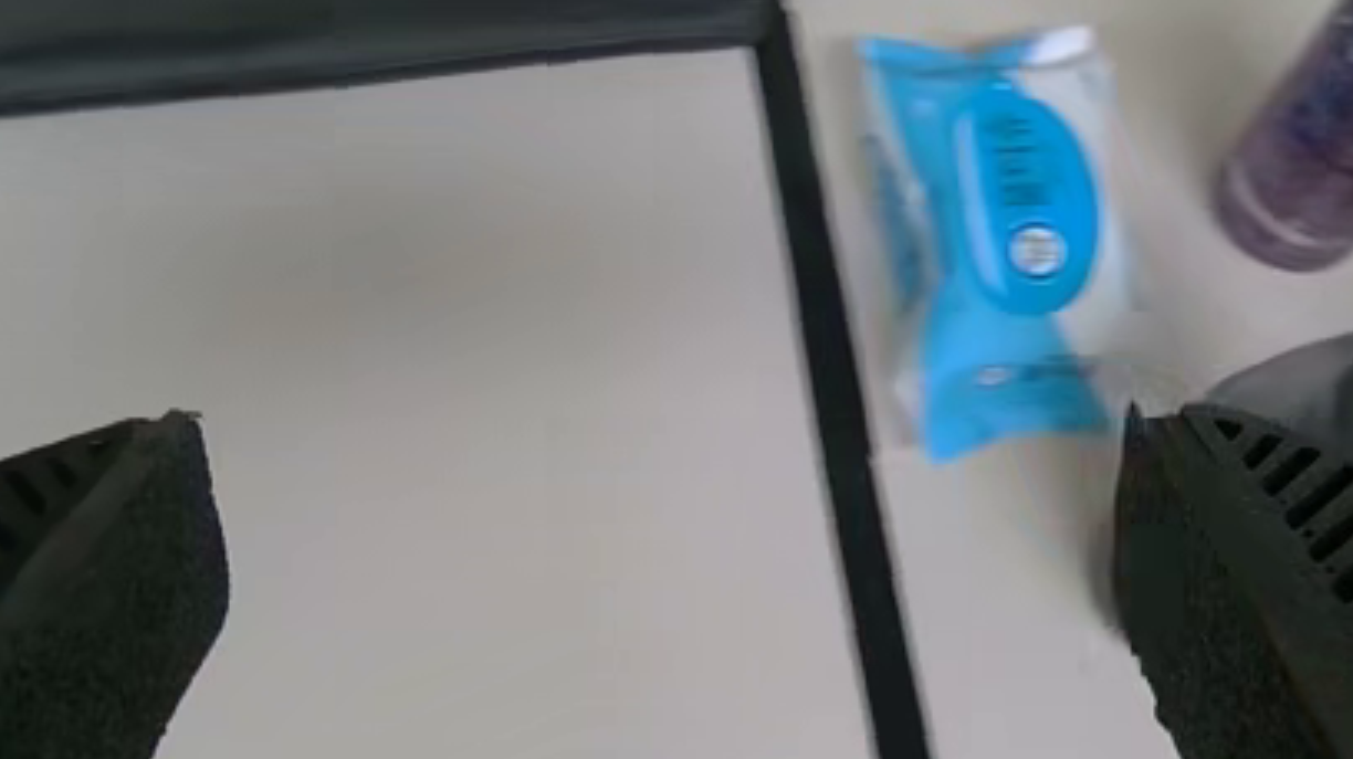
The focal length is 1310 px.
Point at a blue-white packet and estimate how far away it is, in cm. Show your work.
Location: (1019, 323)
Edge pixels: (889, 252), (1123, 222)
Size in the image = sqrt((1123 - 889)^2 + (252 - 222)^2) = 236 px
Physical size ≈ 7.9 cm
Distance from the camera = focal length * physical size / size in the image = 1310 * 7.9 / 236 = 43.9 cm
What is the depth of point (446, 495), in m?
0.421
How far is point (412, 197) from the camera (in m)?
0.461
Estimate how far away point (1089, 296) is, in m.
0.406
